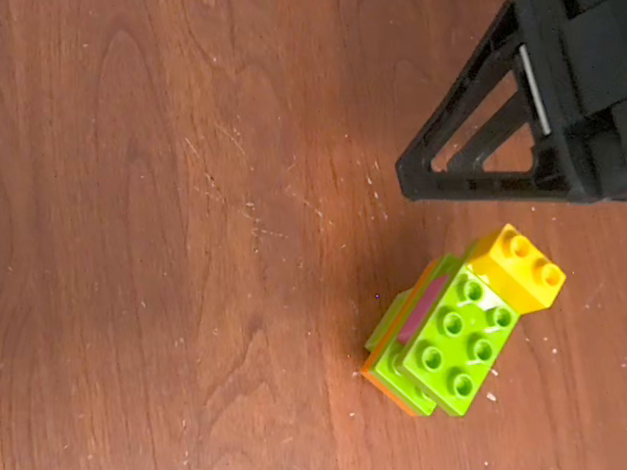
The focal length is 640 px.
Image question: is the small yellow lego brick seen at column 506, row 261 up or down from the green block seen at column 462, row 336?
Up
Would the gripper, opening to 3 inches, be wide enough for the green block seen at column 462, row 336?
Yes
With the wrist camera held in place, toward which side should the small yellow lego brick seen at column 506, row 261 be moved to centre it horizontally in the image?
Left
